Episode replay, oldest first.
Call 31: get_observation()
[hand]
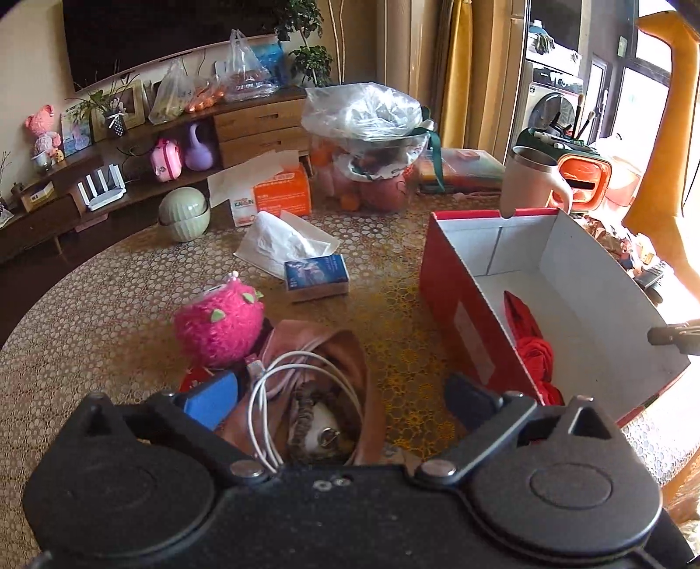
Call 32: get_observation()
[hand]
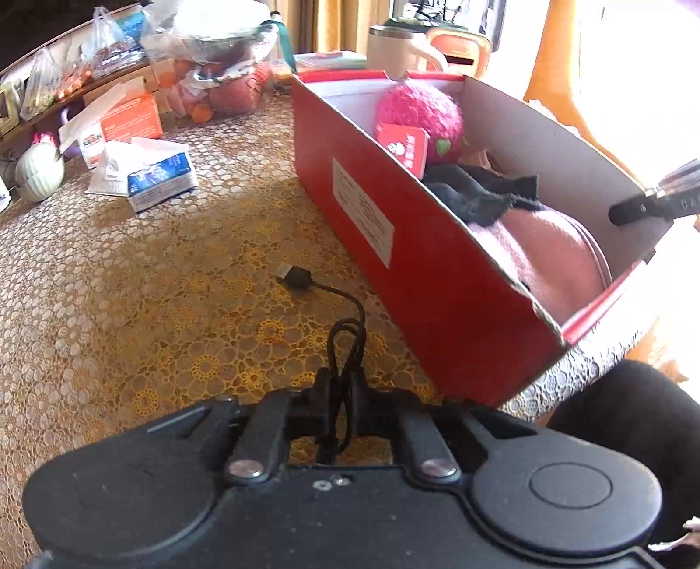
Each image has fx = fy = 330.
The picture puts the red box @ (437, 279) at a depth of 14.3 cm.
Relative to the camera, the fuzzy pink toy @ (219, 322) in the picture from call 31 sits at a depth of 27.7 cm.
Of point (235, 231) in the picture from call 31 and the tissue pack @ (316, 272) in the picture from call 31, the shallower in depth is the tissue pack @ (316, 272) in the picture from call 31.
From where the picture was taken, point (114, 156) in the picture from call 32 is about 31.9 cm away.
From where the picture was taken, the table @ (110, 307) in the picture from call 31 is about 39.5 cm away.
